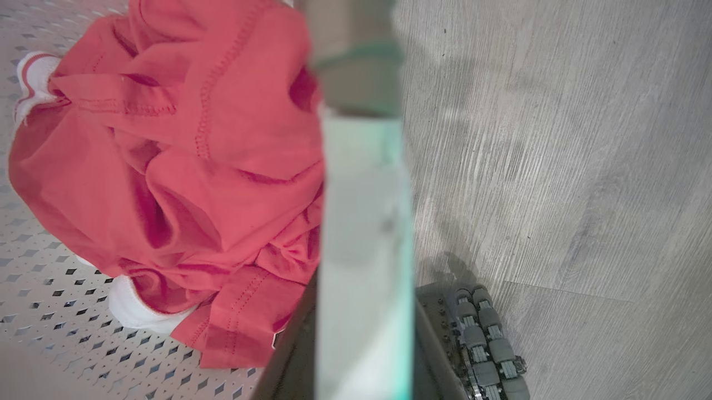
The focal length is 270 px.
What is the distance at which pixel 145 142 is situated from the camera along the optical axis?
130mm

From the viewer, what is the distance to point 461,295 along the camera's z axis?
37.1 centimetres

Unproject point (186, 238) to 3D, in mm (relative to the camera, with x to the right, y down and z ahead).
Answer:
(-89, 21, 145)

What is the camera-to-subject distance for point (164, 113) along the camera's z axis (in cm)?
12.3

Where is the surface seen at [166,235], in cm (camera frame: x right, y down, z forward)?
(-10.1, 2.0, 14.7)

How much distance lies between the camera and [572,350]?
387mm

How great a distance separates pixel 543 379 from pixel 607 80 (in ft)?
1.413

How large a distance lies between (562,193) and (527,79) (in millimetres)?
146

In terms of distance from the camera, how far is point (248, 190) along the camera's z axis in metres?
0.133

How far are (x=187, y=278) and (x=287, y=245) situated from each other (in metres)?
0.072

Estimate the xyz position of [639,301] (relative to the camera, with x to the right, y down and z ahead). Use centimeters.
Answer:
(39.2, 14.1, 34.9)

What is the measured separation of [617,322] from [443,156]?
1.126ft

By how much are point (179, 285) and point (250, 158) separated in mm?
115

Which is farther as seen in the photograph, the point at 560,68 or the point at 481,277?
the point at 481,277

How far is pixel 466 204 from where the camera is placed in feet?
1.184

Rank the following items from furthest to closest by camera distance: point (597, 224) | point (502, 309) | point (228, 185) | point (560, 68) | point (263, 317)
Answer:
point (502, 309) → point (597, 224) → point (560, 68) → point (263, 317) → point (228, 185)

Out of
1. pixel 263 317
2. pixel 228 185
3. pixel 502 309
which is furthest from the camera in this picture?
pixel 502 309

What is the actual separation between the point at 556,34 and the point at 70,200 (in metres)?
0.453

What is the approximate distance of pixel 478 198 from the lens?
0.356 meters

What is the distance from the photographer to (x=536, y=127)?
1.048ft

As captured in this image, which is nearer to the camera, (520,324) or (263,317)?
(263,317)

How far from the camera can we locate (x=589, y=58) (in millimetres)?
292

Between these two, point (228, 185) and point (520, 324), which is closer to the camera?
point (228, 185)
